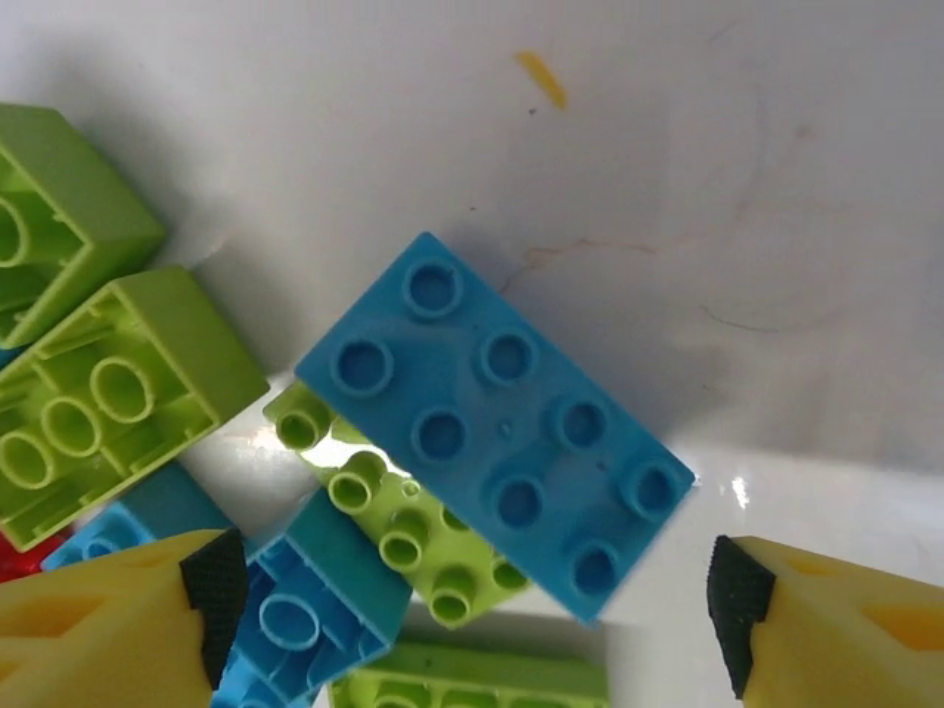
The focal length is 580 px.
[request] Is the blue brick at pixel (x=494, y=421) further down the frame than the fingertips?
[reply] nope
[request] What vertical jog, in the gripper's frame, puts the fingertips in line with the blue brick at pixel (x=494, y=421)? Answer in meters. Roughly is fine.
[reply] 0.02m up
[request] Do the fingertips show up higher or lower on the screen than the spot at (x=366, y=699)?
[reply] higher
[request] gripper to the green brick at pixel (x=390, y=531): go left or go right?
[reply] left
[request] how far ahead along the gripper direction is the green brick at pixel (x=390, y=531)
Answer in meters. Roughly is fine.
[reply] 0.02m
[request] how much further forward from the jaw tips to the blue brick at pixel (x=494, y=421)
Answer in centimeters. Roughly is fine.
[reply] 1cm
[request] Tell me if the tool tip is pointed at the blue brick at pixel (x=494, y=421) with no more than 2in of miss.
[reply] yep
